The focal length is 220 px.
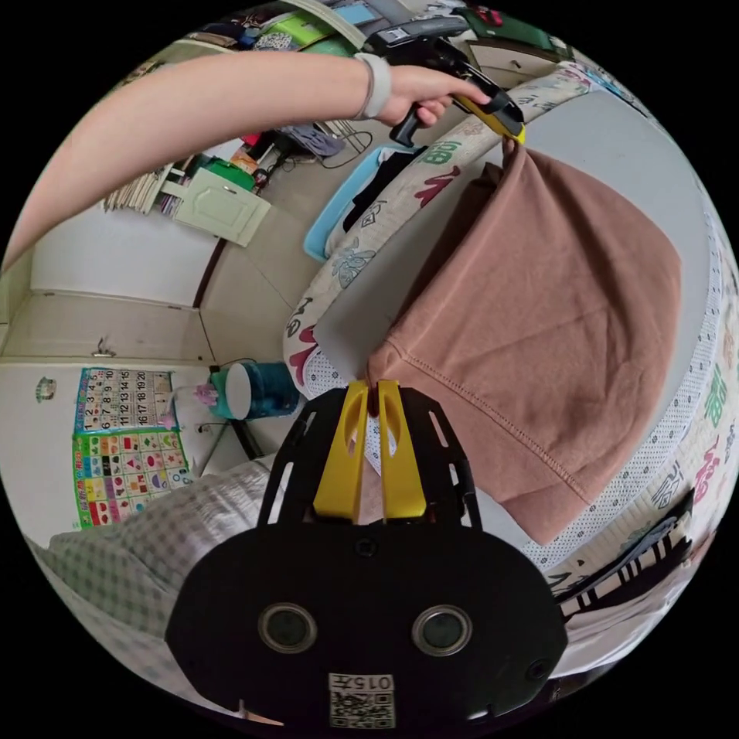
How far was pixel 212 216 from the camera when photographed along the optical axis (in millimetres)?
1000

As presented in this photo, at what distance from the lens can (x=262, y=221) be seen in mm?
1277

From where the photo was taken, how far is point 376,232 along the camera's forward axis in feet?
0.763

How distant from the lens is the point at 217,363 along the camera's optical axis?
4.750ft

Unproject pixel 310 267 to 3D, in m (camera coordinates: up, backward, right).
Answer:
(0.515, -1.006, -0.297)

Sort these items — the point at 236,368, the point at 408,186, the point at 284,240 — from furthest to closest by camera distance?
1. the point at 284,240
2. the point at 236,368
3. the point at 408,186

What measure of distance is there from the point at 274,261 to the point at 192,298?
126.3 cm

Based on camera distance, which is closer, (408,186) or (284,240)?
(408,186)

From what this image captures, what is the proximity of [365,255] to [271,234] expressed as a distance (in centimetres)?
137.7

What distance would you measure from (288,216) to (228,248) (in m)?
0.883

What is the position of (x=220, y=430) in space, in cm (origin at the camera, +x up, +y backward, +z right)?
(-33.4, -101.7, -83.2)

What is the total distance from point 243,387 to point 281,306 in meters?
0.561

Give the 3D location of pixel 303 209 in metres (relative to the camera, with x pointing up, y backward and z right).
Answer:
(0.946, -1.057, -0.393)

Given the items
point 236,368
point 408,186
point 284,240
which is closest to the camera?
point 408,186

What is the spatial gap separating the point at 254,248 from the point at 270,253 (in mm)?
262

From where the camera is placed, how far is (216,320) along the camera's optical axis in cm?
153.2

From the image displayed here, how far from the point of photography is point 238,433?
1.067 metres

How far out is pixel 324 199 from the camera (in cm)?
98.2

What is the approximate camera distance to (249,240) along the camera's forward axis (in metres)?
1.315

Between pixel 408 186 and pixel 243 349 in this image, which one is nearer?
pixel 408 186

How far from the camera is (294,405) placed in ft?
2.865

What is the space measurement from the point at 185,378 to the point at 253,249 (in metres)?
1.007

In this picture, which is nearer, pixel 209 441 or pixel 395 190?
pixel 395 190
